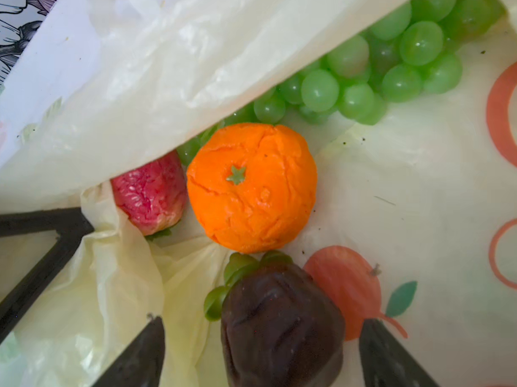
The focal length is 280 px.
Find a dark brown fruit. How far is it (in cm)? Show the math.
Location: (283, 321)
Edges: (221, 337), (344, 337)
Apparent size = 344 − 221 = 123 px
Actual size ≈ 5.0 cm
Depth = focal length × actual size ÷ apparent size = 280 × 5.0 ÷ 123 = 11.4 cm
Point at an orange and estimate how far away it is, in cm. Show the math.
Location: (252, 177)
Edges: (187, 188), (316, 188)
Apparent size = 316 − 187 = 129 px
Actual size ≈ 6.4 cm
Depth = focal length × actual size ÷ apparent size = 280 × 6.4 ÷ 129 = 13.9 cm
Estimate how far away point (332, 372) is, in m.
0.121
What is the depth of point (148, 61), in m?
0.088
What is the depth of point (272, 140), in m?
0.136
